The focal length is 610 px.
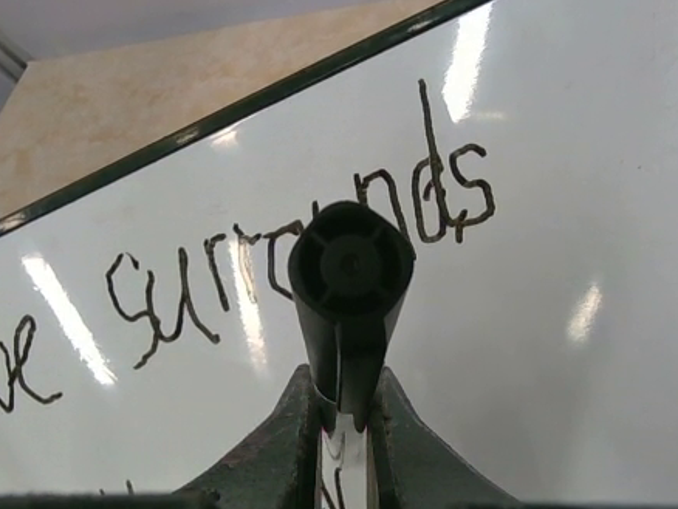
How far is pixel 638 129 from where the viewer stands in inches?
7.02

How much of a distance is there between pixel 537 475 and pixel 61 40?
777mm

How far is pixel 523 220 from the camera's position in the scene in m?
0.190

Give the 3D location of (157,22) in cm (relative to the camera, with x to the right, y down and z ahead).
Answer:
(-20.0, -25.5, 69.3)

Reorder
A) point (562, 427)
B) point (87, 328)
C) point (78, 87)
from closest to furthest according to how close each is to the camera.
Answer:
point (562, 427) < point (87, 328) < point (78, 87)

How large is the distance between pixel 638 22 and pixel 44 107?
27.83 inches

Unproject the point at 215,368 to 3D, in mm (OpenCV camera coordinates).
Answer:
(-45, 42, 222)

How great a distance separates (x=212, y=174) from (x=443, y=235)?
81mm

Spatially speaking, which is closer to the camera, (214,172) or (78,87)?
(214,172)

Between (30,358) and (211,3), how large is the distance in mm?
507

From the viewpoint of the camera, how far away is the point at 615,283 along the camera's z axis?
186 mm

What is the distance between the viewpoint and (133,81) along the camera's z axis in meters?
0.671

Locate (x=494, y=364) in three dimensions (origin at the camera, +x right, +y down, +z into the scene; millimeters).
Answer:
(52, 37, 199)

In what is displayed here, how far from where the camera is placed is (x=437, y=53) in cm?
18.8

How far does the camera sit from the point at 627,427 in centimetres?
19.1

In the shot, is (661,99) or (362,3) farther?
(362,3)

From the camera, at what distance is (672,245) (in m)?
0.181

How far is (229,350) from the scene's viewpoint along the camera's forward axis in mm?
220

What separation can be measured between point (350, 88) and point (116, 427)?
155mm

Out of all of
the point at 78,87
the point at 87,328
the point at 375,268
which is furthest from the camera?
the point at 78,87

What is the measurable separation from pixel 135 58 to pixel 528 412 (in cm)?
63.5

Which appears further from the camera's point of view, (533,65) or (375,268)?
(533,65)

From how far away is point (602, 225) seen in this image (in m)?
0.185
